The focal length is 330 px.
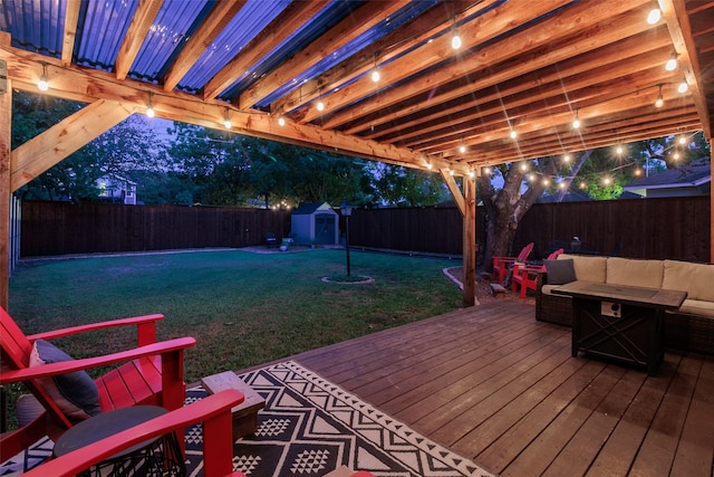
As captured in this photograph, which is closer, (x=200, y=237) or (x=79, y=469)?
(x=79, y=469)

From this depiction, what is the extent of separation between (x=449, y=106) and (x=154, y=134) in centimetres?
1943

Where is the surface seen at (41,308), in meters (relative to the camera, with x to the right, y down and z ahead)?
(-4.59, 1.02, 4.80)

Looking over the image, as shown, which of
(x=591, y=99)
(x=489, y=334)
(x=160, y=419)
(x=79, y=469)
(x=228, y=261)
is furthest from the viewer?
(x=228, y=261)

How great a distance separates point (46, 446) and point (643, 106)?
537cm

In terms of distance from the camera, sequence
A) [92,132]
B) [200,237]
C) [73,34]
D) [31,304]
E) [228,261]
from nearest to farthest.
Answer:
1. [73,34]
2. [92,132]
3. [31,304]
4. [228,261]
5. [200,237]

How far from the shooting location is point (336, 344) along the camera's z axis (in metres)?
3.50

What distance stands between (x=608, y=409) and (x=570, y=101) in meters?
2.63

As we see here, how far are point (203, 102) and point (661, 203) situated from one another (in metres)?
9.41

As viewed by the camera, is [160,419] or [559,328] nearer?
[160,419]

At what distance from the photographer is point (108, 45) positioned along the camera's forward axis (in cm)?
222

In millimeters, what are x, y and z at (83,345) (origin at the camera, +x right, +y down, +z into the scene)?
(-2943, 1151, 3539)

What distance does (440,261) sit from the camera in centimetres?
1088

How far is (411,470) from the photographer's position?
1.73m

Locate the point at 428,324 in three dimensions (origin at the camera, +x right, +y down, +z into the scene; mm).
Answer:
(917, 1095, 4199)

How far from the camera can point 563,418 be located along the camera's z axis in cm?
216

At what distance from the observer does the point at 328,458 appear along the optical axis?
1824 mm

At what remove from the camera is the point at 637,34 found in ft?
7.13

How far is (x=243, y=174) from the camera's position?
65.1 feet

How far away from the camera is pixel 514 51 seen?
2213 millimetres

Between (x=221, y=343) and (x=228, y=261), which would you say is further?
(x=228, y=261)

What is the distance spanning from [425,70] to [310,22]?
42.8 inches

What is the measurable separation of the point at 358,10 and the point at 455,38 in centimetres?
60
